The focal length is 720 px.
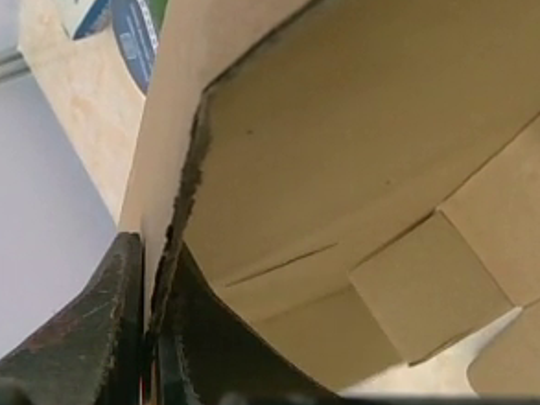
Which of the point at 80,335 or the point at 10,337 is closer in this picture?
the point at 80,335

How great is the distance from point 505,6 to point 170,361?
5.88 inches

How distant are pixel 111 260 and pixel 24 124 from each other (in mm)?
839

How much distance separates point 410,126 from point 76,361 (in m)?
0.174

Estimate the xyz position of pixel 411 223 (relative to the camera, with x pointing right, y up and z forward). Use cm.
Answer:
(6.5, -0.9, 34.9)

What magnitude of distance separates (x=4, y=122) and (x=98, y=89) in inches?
10.23

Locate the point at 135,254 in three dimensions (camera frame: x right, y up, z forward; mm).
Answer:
(-24, -9, 125)

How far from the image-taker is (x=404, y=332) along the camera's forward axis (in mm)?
359

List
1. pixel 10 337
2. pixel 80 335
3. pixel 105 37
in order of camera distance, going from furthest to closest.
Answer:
1. pixel 10 337
2. pixel 105 37
3. pixel 80 335

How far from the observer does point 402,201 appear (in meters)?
0.307

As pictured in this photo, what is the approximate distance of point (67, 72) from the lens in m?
0.760

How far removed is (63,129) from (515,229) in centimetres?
70.4

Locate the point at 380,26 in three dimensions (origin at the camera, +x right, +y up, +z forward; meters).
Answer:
(0.026, 0.042, 0.174)

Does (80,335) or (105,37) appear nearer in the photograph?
(80,335)

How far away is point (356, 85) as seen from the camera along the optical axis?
19.4 cm

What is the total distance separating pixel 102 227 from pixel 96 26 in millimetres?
339

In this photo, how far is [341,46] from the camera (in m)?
0.172

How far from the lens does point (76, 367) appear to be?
0.080m

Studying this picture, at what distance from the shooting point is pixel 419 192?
12.08 inches

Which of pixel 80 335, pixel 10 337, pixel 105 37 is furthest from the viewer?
pixel 10 337

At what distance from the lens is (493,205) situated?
333 mm

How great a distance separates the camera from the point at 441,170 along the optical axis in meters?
0.296

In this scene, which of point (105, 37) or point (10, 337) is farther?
point (10, 337)
